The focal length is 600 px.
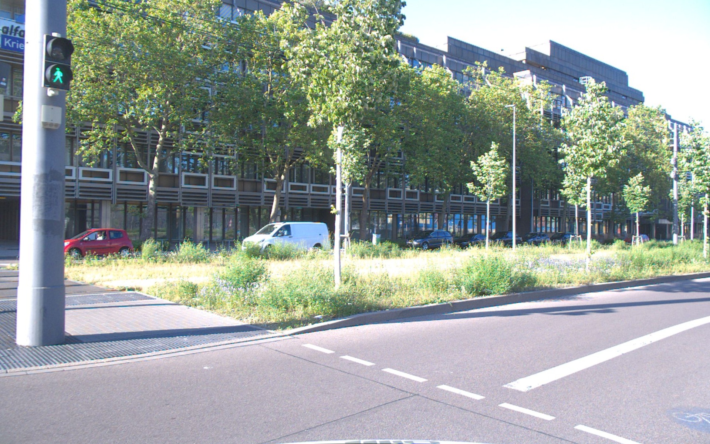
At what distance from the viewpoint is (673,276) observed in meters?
18.3

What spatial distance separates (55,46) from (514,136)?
62.6 meters

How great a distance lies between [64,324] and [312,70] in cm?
616

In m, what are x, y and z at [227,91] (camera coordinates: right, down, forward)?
(-9.75, -8.85, 43.61)

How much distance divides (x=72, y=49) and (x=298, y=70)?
5.36 meters

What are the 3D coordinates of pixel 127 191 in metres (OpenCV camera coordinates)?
(-16.92, -1.88, 43.19)

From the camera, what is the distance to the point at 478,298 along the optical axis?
11.1 meters

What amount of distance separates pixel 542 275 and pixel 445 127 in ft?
126

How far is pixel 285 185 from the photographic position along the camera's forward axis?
5262cm

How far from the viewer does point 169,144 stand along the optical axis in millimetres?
46377

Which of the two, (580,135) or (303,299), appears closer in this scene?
(303,299)

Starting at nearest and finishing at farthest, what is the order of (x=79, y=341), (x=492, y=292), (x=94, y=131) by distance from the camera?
(x=79, y=341) < (x=492, y=292) < (x=94, y=131)

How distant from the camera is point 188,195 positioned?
155ft

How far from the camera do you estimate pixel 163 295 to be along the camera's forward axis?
1078 centimetres

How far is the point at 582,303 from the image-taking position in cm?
1195

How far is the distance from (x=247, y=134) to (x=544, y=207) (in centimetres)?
4508

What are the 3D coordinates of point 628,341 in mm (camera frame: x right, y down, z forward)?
(3730, 1633, 8331)

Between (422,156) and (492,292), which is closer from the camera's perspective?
(492,292)

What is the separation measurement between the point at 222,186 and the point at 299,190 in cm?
775

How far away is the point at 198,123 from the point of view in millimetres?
47178

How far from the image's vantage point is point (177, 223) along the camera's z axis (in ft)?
168

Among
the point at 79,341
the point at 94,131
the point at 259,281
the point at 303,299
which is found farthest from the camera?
the point at 94,131

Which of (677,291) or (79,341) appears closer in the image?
(79,341)
